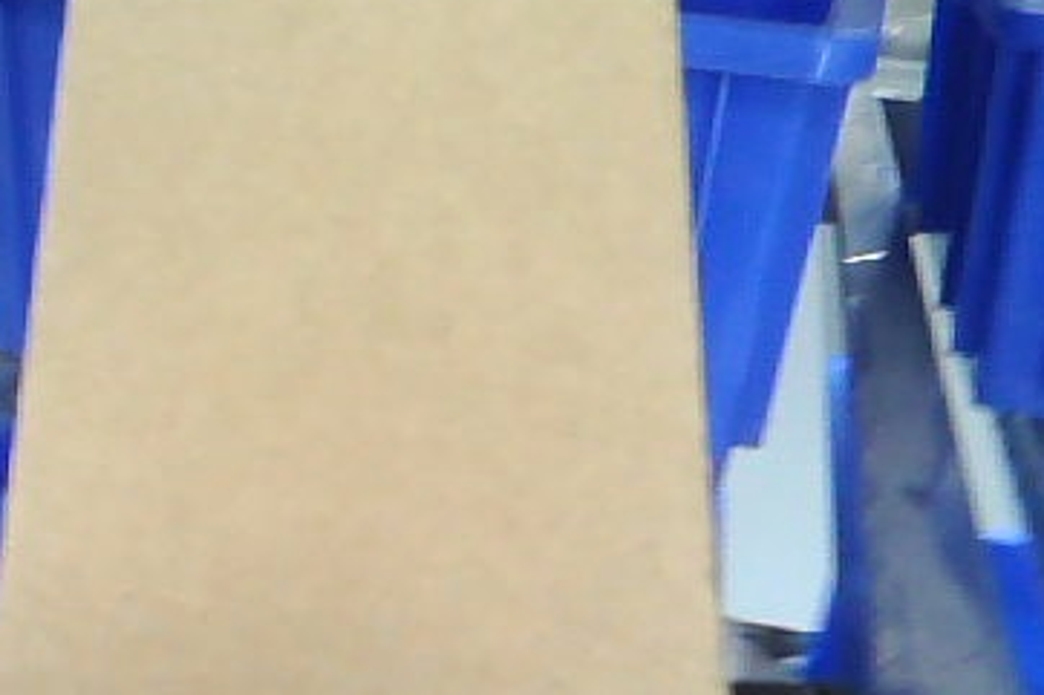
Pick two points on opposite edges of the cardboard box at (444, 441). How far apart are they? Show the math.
True size ≈ 4.5 cm
Endpoints: (18, 441), (705, 441)
Apparent size = 705 − 18 = 687 px
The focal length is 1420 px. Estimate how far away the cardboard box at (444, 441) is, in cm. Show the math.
Depth = focal length × true size / apparent size = 1420 × 4.5 / 687 = 9.3 cm
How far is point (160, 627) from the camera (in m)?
0.091
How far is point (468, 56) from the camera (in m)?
0.102
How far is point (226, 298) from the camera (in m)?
0.097
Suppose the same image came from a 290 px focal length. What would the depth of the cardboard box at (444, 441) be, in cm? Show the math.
Depth = focal length × true size / apparent size = 290 × 4.5 / 687 = 1.9 cm
